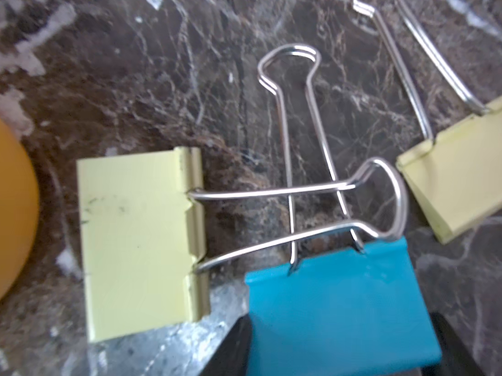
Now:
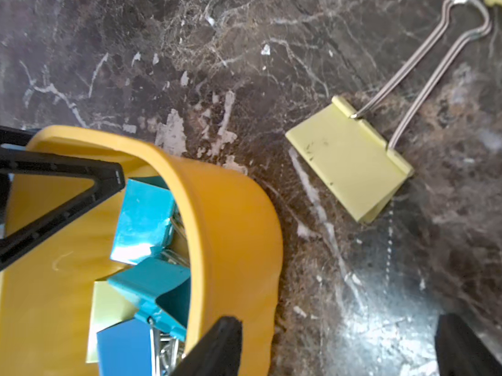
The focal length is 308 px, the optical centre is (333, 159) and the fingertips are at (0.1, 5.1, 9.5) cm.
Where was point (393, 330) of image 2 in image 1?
out of view
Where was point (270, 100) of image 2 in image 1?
[121, 67]
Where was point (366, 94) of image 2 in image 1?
[240, 158]
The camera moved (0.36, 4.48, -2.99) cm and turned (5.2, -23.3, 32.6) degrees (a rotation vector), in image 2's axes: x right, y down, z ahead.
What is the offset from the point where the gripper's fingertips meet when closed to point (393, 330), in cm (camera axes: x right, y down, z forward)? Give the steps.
In image 1: out of view, so can't triangulate
Depth by eye ≈ 13.9 cm
Right of the camera ≈ 2.7 cm
Down from the camera ≈ 7.2 cm
From the fingertips = (right, down, depth) - fingertips = (2.7, 7.2, 13.9) - (0.1, 5.1, 9.5) = (2.6, 2.1, 4.4) cm
Would the fingertips close on that exact spot? no
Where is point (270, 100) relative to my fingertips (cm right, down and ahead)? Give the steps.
In image 1: (121, 67)
Lens distortion: small
Without the rotation = (121, 67) rotated by (-5.2, 23.3, -32.6) degrees = (262, 183)
Parallax in y = 183 - 100 = 83 px
Pixels from centre = 183 - 159 = 24 px
Depth = (focal length · move down - pixels from centre · move ahead) / parallax = (308 · 4.48 - 24 · (-2.99)) / 83 = (1379.84 - (-71.76)) / 83 = 1451.6 / 83 = 17.5 cm
Right of the camera ≈ -3.6 cm
Down from the camera ≈ -3.1 cm
From the fingertips = (right, down, depth) - fingertips = (-3.6, -3.1, 17.5) - (0.1, 5.1, 9.5) = (-3.7, -8.2, 8.0) cm
Would the fingertips close on that exact spot? no
